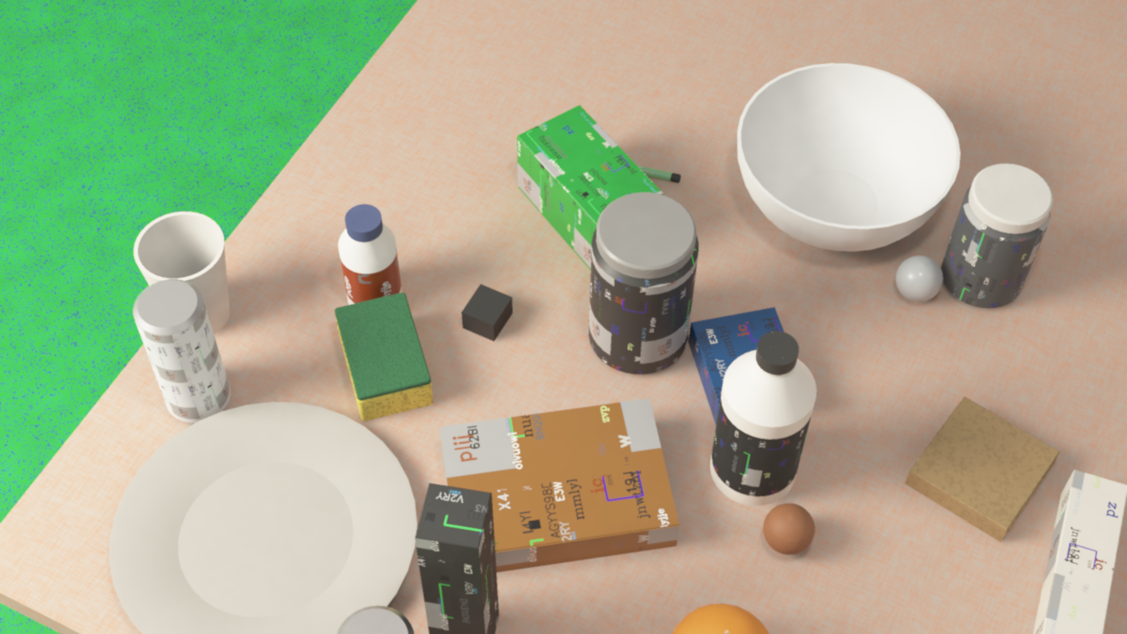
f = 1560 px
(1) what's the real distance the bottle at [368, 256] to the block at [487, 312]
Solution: 0.11 meters.
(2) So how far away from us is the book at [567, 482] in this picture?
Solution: 1.21 meters.
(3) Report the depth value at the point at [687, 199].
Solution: 1.43 meters.
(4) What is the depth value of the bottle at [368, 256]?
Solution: 1.28 meters.
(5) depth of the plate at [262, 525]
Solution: 1.22 meters.
